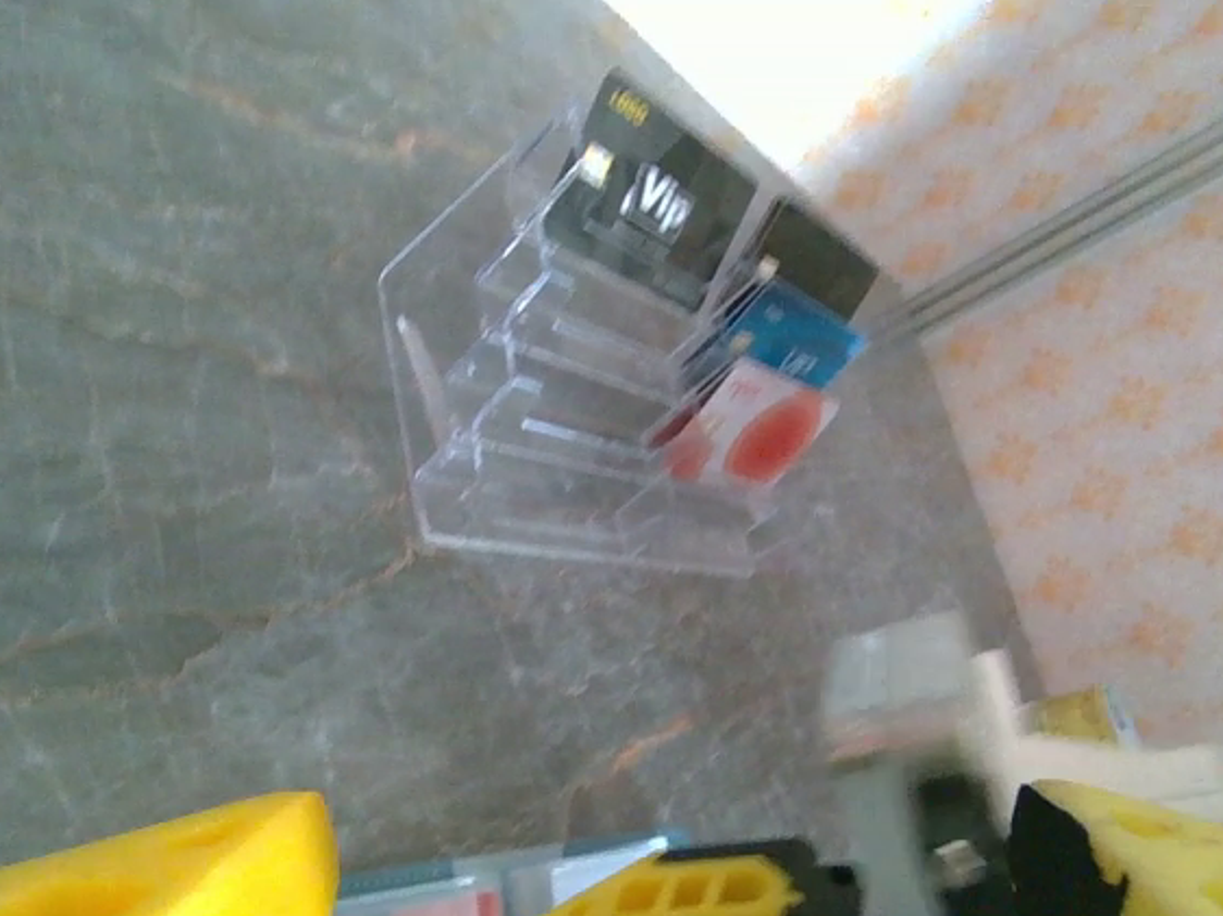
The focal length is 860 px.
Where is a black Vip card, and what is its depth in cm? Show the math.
Location: (656, 203)
Endpoints: (614, 269), (685, 127)
Apparent span = √((685 − 614)² + (269 − 127)²) = 159 px
True span ≈ 5.2 cm
Distance = focal length × true span / apparent span = 860 × 5.2 / 159 = 28.1 cm
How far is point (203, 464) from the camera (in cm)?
22.4
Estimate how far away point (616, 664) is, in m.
0.321
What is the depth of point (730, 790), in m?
0.343
